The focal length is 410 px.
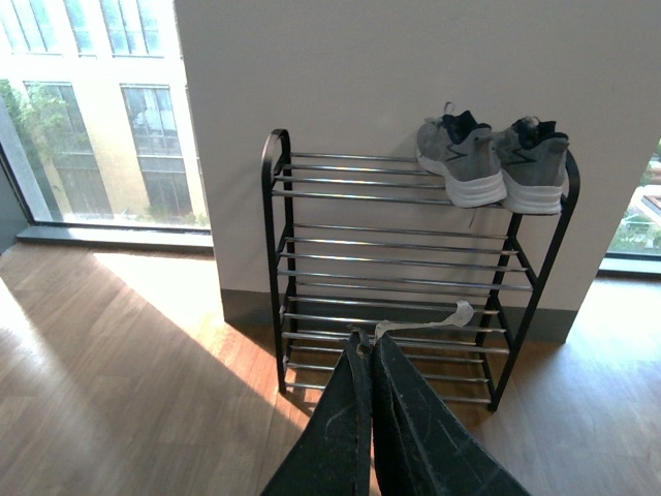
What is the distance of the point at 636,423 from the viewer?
2.903 ft

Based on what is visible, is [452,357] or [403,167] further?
[452,357]

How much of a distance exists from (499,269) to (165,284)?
0.945 m

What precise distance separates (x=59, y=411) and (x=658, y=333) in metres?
1.503

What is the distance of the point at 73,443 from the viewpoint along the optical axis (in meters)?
0.830

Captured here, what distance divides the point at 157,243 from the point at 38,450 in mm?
737

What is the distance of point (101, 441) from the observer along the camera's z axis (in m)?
0.833

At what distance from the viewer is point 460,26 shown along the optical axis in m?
0.660

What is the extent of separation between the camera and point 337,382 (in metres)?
0.078

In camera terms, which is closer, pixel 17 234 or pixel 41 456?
pixel 41 456

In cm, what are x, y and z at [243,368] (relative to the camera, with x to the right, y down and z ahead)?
(-20.8, 27.5, 98.9)

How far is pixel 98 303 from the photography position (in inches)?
46.78

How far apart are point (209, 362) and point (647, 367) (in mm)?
1079

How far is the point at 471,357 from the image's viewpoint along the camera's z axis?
3.382 ft

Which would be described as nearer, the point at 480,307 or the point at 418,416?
the point at 418,416

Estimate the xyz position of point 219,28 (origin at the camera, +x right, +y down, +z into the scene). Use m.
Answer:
(-0.186, -0.381, 0.691)

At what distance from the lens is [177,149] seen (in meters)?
1.315
